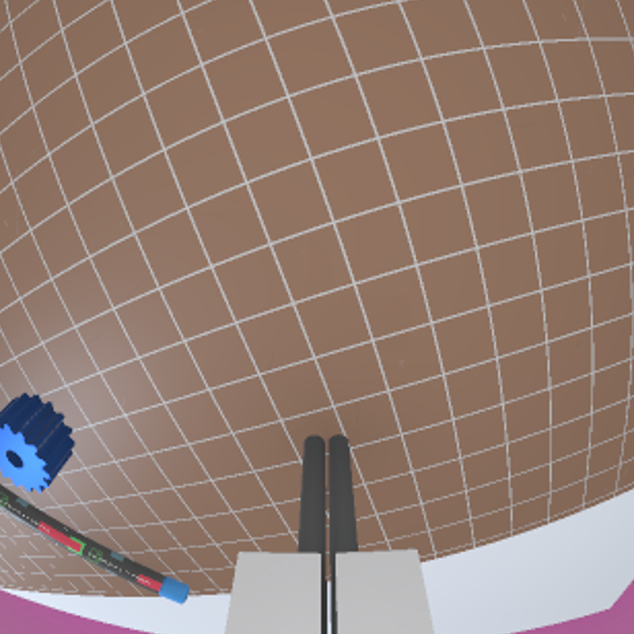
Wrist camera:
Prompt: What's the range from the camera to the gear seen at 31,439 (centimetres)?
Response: 11.3 cm from the camera.

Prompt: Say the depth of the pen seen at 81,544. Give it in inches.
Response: The depth is 5.8 in.

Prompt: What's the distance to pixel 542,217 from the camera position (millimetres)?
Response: Looks like 100 mm.

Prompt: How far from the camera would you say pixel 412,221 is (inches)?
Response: 4.0 in, roughly.

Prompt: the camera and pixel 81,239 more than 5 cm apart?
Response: Yep

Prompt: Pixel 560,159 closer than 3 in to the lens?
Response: Nope

